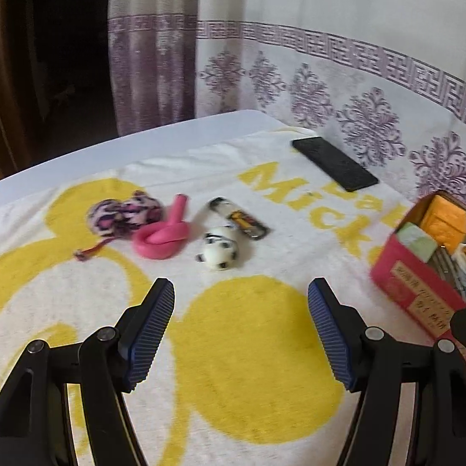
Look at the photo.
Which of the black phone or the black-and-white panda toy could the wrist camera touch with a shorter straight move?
The black-and-white panda toy.

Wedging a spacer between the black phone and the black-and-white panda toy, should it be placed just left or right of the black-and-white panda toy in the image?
Right.

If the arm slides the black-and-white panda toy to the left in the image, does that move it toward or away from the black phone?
Away from.

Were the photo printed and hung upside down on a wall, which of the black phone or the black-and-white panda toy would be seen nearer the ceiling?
The black-and-white panda toy.

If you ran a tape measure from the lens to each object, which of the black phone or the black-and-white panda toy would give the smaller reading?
The black-and-white panda toy.

